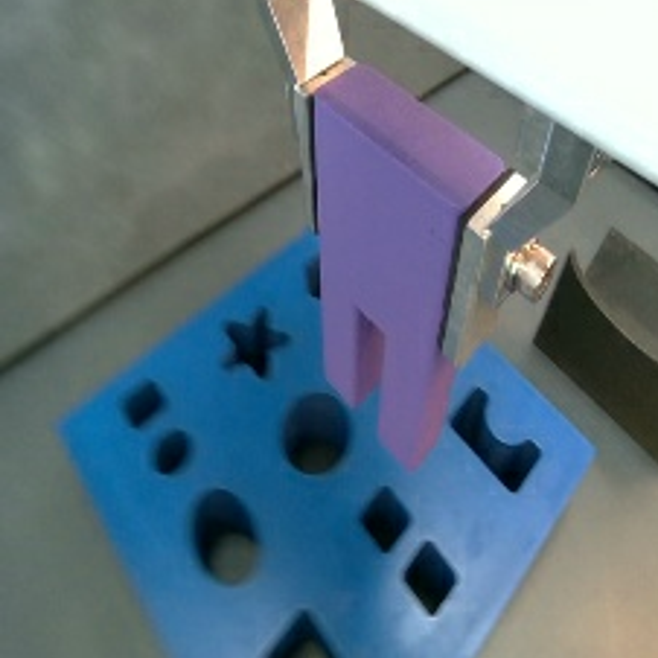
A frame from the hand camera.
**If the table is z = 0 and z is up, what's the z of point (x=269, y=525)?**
Measured up from the table, point (x=269, y=525) is at 4.9 cm.

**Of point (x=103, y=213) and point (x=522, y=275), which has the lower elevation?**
The one that's lower is point (x=103, y=213).

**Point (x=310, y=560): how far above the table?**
Relative to the table, the height of point (x=310, y=560) is 4.9 cm.

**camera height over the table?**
The lens's height over the table is 28.4 cm.

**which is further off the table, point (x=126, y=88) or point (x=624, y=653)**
The one that's higher is point (x=126, y=88).

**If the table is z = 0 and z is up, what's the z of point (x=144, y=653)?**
Relative to the table, the height of point (x=144, y=653) is 0.0 cm.

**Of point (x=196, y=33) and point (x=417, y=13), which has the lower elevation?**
Of point (x=196, y=33) and point (x=417, y=13), point (x=196, y=33) is lower.

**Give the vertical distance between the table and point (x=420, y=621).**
Measured up from the table, point (x=420, y=621) is at 4.9 cm.

